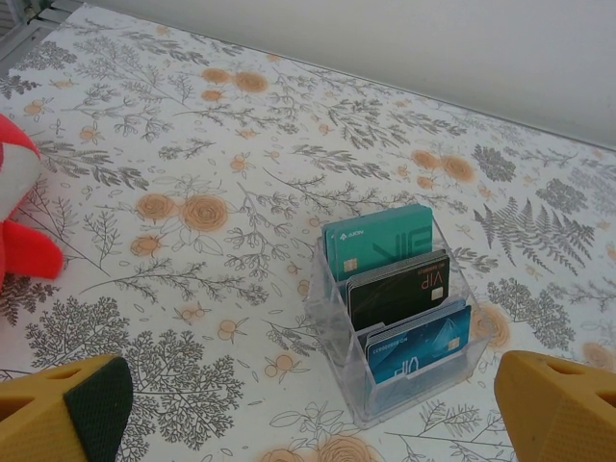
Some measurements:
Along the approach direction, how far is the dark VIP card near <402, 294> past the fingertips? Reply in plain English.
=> The dark VIP card near <402, 294> lies ahead of the gripper tips, along the gripper axis, by 5.9 in.
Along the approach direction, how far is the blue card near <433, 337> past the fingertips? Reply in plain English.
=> The blue card near <433, 337> lies ahead of the gripper tips, along the gripper axis, by 5.3 in.
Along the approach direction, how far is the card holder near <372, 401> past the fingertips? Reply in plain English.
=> The card holder near <372, 401> lies ahead of the gripper tips, along the gripper axis, by 3.8 in.
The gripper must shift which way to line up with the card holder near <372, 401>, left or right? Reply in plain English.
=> To grasp the card holder near <372, 401>, the jaws have to slide right.
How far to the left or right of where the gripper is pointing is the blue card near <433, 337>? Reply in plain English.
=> The left/right displacement of the blue card near <433, 337> relative to the tool tip is 3.4 in to the right.
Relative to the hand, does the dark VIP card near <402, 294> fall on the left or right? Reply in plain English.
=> Relative to the gripper, the dark VIP card near <402, 294> is on the right.
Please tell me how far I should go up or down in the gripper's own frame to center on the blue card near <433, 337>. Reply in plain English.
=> The up/down move of the end effector in its own frame that lines it up with the blue card near <433, 337> is 4.1 in down.
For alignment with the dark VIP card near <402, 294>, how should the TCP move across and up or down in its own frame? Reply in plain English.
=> The in-plane displacement from the gripper axis to the dark VIP card near <402, 294> amounts to 2.6 in to the right and 3.2 in down.
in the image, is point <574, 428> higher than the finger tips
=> No.
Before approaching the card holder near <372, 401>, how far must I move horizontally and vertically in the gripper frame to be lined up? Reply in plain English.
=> The in-plane displacement from the gripper axis to the card holder near <372, 401> amounts to 1.6 in to the right and 4.9 in down.
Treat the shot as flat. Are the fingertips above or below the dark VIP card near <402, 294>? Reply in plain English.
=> The fingertips appear below the dark VIP card near <402, 294> in the shot.
